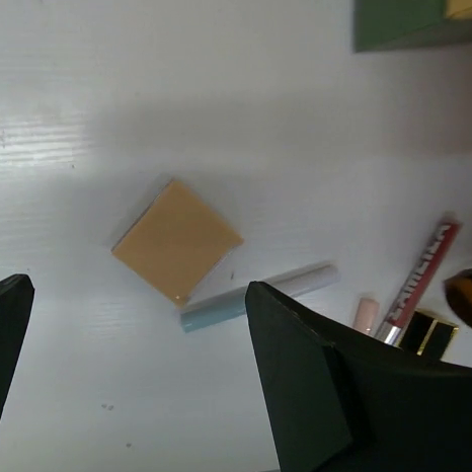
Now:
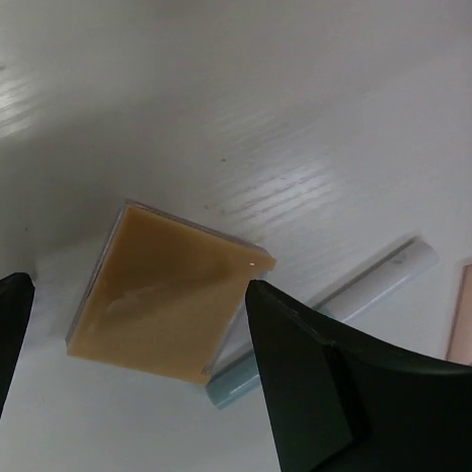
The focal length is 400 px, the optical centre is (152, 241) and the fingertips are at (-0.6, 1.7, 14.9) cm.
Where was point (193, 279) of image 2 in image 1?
[195, 237]
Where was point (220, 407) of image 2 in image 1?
[186, 330]
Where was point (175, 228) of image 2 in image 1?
[195, 203]
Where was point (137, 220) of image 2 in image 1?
[177, 191]
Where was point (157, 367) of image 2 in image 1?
[158, 282]
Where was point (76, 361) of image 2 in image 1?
[114, 259]
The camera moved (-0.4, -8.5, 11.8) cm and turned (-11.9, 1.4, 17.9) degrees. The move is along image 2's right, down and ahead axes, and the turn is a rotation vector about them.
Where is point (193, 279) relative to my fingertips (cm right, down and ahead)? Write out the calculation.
Match in image 1: (195, 237)
Lens distortion: small
Corrected for the turn = (195, 237) rotated by (11.9, -1.4, -17.9) degrees = (170, 142)
Shift in y = 142 - 279 = -137 px
Pixels from centre = 142 - 241 = -99 px
Depth = (focal length · move down - pixels from centre · move ahead) / shift = (400 · (-8.5) - (-99) · 11.8) / (-137) = (-3400 - (-1168.2)) / (-137) = -2231.8 / (-137) = 16.3 cm
Right of the camera = (x - centre x) · depth / focal length = (193 - 152) · 16.3 / 400 = 1.7 cm
Down from the camera = (y - centre y) · depth / focal length = (279 - 241) · 16.3 / 400 = 1.5 cm
Offset = (right, down, depth) - fingertips = (1.7, 1.5, 16.3) - (-0.6, 1.7, 14.9) = (2.3, -0.2, 1.4) cm
Between the fingers? maybe
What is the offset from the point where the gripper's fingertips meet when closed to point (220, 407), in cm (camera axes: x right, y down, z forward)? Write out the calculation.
Match in image 1: (186, 330)
Lens distortion: small
Corrected for the turn = (186, 330) rotated by (11.9, -1.4, -17.9) degrees = (188, 234)
Shift in y = 234 - 407 = -173 px
Pixels from centre = 234 - 241 = -7 px
Depth = (focal length · move down - pixels from centre · move ahead) / shift = (400 · (-8.5) - (-7) · 11.8) / (-173) = (-3400 - (-82.6)) / (-173) = -3317.4 / (-173) = 19.2 cm
Right of the camera = (x - centre x) · depth / focal length = (220 - 152) · 19.2 / 400 = 3.3 cm
Down from the camera = (y - centre y) · depth / focal length = (407 - 241) · 19.2 / 400 = 8.0 cm
Offset = (right, down, depth) - fingertips = (3.3, 8.0, 19.2) - (-0.6, 1.7, 14.9) = (3.9, 6.3, 4.3) cm
Between the fingers? no
